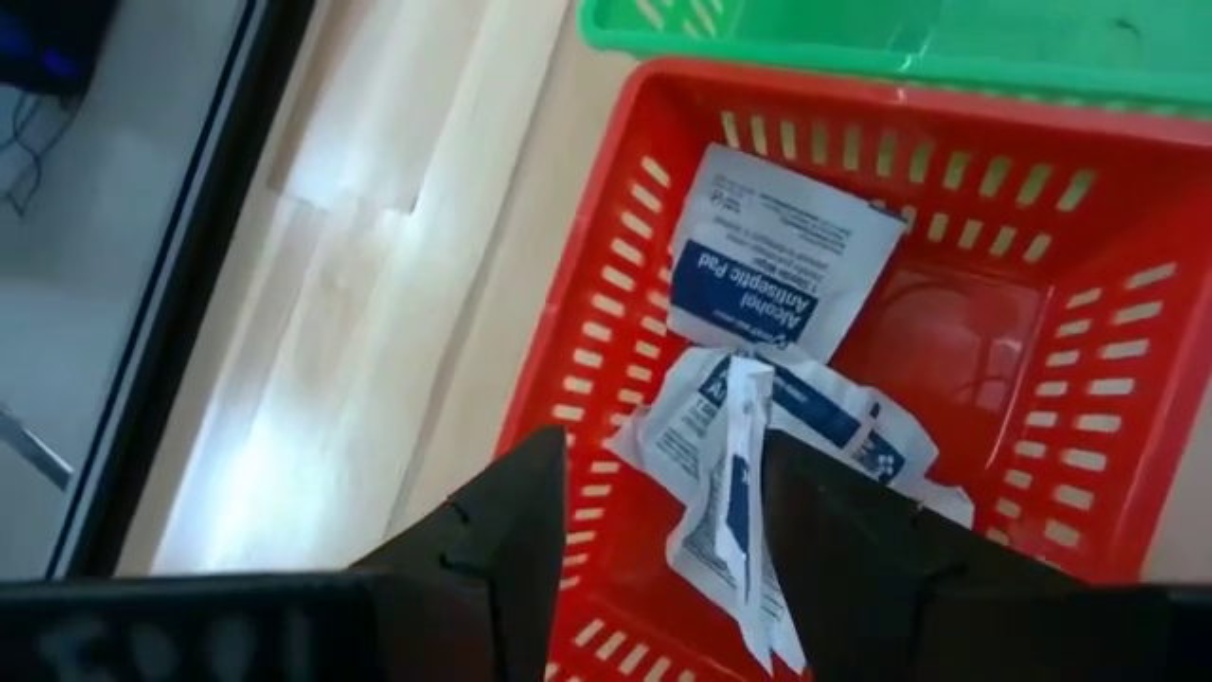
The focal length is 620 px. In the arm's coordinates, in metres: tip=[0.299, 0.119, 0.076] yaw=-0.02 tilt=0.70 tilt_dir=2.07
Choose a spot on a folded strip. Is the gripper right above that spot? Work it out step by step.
Folded strip: pixel (735, 512)
Spot straight below the gripper: (721, 465)
Error right in the picture ≈ 0.003 m
Error up in the picture ≈ -0.011 m
Picture right, in the arm's axes = (cos(yaw), sin(yaw)) = (cos(-0.02), sin(-0.02)) = (1.000, -0.020)
Picture up, in the arm's axes = (-sin(yaw), cos(yaw)) = (0.020, 1.000)
Move = error right * picture right + error up * picture up = 0.003 * (1.000, -0.020) + (-0.011) * (0.020, 1.000) = (0.003, -0.011) m
Target = tip + move = (0.299, 0.119) + (0.003, -0.011) = (0.302, 0.108) m
Distance to move = sqrt(0.003^2 + (-0.011)^2) = 0.011 m
Lined up (within 0.02 m)? 0.011 < 0.02, so yes
